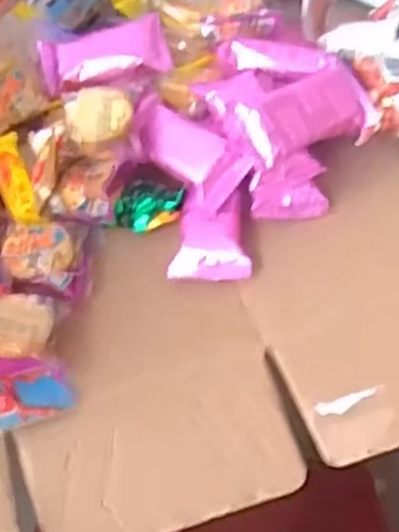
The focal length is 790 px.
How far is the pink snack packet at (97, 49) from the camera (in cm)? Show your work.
Edge pixels: (42, 72), (166, 40)
Actual size ~ 8.8 cm
Size in the image = sqrt((166 - 42)**2 + (72 - 40)**2) = 128 px
Distance = focal length * actual size / size in the image = 790 * 8.8 / 128 = 54.3 cm
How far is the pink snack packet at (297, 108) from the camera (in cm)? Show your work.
Edge pixels: (246, 138), (366, 93)
Actual size ~ 7.6 cm
Size in the image = sqrt((366 - 246)**2 + (138 - 93)**2) = 128 px
Distance = focal length * actual size / size in the image = 790 * 7.6 / 128 = 46.9 cm
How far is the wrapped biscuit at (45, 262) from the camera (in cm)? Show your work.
Edge pixels: (0, 258), (81, 258)
Actual size ~ 4.8 cm
Size in the image = 81 - 0 = 81 px
Distance = focal length * actual size / size in the image = 790 * 4.8 / 81 = 46.8 cm
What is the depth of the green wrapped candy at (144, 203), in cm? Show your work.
Edge pixels: (114, 205), (182, 205)
Actual size ~ 4.1 cm
Size in the image = 182 - 114 = 68 px
Distance = focal length * actual size / size in the image = 790 * 4.1 / 68 = 47.6 cm
